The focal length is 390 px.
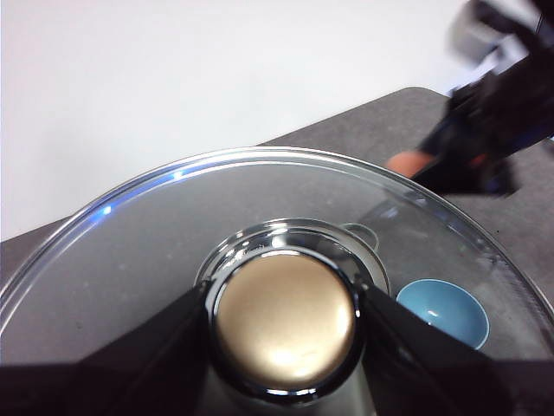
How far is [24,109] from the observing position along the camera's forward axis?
2.198 feet

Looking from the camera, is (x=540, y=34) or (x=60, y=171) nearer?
(x=540, y=34)

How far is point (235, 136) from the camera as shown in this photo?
947 mm

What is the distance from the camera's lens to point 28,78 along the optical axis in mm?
649

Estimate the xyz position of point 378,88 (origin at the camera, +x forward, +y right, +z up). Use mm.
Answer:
(1130, 273, 343)

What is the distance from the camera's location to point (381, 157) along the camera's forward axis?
0.911 metres

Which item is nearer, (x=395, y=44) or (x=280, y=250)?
(x=280, y=250)

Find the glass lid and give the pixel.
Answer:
[130, 243]

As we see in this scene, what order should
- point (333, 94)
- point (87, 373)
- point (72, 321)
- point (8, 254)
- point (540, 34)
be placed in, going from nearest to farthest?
point (87, 373)
point (72, 321)
point (540, 34)
point (8, 254)
point (333, 94)

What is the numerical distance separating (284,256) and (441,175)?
280 millimetres

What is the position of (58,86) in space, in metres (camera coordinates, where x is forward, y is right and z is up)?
(0.679, -0.387, 0.210)

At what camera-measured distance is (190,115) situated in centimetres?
85.0

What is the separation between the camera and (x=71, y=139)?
0.738 meters

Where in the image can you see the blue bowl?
(441,309)

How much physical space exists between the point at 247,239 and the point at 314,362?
3.79 inches

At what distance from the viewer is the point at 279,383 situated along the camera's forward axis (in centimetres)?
9.0

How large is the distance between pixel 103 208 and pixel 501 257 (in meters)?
0.176

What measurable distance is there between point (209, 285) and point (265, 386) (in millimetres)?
39

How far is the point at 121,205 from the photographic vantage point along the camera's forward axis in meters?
0.180
